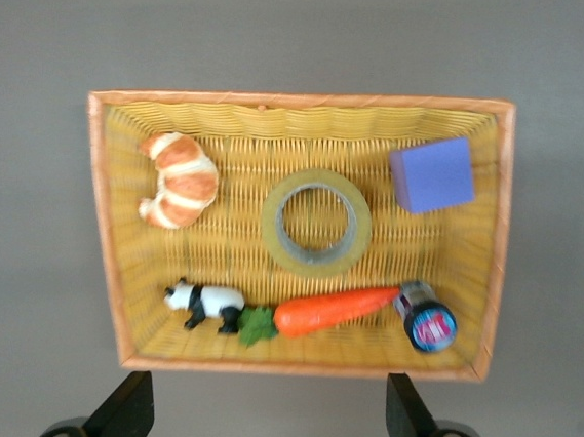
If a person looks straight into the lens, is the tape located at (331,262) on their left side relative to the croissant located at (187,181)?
yes
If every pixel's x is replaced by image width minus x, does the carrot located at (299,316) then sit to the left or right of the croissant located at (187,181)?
left
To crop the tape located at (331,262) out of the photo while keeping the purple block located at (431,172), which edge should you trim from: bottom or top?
bottom
